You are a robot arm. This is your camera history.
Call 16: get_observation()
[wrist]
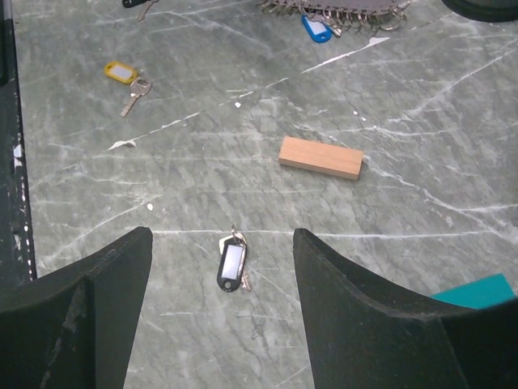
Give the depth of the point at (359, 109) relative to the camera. 36 cm.
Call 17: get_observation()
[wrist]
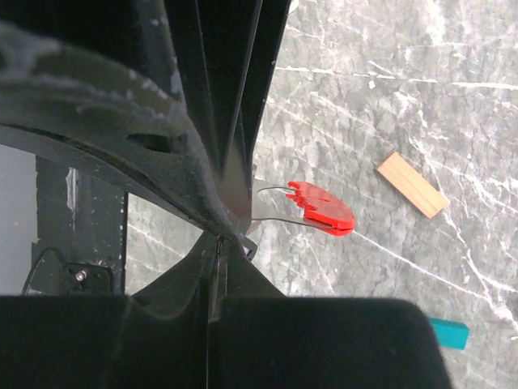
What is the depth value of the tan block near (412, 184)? 36 cm.
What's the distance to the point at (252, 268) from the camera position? 10 cm.
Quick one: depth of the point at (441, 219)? 38 cm.
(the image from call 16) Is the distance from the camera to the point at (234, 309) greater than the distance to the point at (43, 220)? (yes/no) No.
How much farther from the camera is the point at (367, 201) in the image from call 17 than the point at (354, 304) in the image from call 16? 31 cm.
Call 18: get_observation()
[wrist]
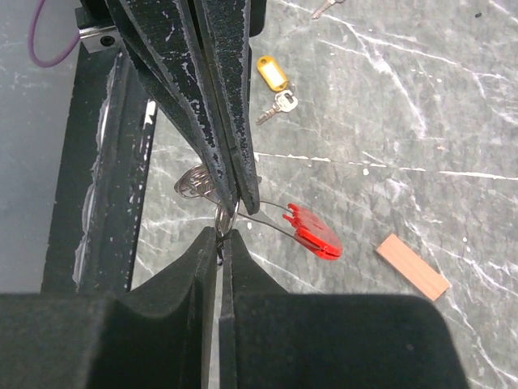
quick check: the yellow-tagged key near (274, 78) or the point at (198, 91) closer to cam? The point at (198, 91).
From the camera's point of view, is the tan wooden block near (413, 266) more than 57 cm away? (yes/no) No.
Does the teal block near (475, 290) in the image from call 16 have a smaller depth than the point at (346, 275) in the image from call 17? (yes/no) Yes.
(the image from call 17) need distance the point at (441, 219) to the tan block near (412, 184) 6 cm.
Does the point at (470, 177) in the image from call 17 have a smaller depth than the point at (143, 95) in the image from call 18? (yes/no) Yes.
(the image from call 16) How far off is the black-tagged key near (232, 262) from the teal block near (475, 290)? 20 cm.
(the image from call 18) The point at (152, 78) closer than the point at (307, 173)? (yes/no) Yes.
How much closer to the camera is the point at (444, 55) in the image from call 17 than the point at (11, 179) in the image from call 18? 9 cm.
